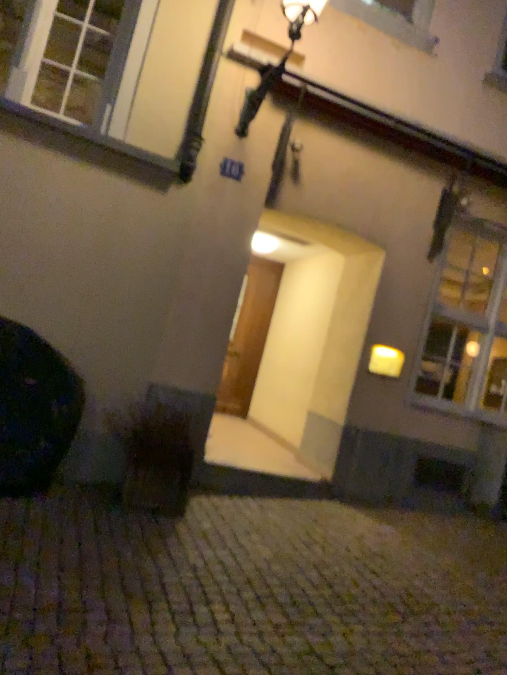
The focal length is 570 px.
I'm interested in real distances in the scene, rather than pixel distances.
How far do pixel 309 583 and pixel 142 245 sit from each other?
3.00 meters

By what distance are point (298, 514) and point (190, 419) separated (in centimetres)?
120

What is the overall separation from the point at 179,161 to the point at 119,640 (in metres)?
3.73

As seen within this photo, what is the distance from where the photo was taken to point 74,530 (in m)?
3.73

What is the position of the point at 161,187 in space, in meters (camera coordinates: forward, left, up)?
(4.94, 0.80, 1.25)

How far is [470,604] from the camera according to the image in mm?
3691

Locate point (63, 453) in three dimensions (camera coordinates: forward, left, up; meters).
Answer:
(4.47, 1.49, -0.97)

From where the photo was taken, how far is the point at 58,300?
4.72m

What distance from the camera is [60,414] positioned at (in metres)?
4.35

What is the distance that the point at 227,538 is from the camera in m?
3.99

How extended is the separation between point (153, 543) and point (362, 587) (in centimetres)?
137

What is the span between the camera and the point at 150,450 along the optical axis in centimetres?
452

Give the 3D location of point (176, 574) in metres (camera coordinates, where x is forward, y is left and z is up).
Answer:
(3.34, 0.45, -1.44)

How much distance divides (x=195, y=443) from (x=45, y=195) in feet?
7.77

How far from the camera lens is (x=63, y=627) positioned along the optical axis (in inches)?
104

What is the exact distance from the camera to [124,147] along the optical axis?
4.84 meters

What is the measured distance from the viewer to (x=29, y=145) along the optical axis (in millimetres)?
4578
